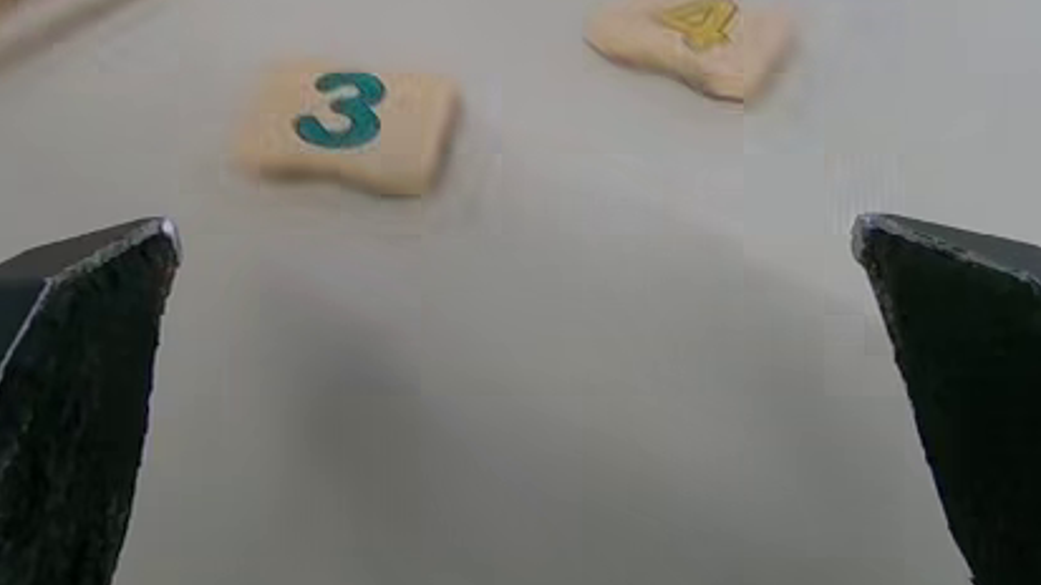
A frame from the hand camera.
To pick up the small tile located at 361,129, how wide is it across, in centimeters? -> ~3.6 centimeters
